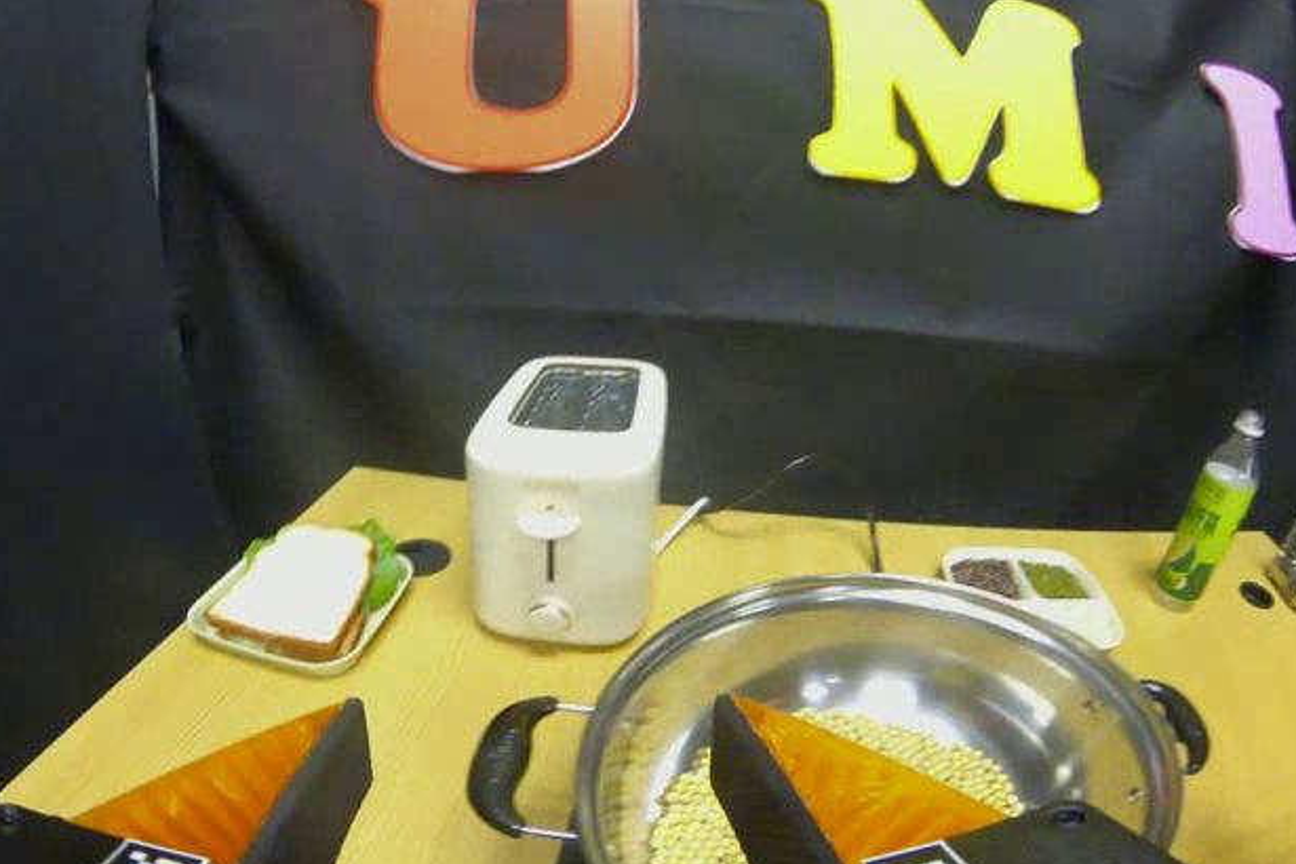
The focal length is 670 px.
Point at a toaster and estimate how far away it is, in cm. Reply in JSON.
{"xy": [565, 502], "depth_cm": 38.5}
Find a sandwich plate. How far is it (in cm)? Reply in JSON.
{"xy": [317, 660], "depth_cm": 37.8}
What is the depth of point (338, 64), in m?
0.580
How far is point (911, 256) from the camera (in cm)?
58.9
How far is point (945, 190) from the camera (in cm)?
56.1
